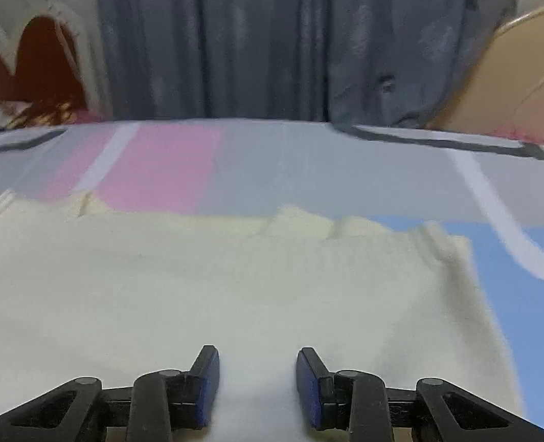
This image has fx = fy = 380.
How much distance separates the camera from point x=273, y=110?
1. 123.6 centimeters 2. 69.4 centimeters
1
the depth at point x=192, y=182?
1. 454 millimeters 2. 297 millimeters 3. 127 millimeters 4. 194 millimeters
2
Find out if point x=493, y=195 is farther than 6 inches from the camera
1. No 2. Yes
2
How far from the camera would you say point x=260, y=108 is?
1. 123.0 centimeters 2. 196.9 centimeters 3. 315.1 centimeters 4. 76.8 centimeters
1
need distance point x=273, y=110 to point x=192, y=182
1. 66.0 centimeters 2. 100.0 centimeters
2
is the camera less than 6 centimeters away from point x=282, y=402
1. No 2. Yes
1
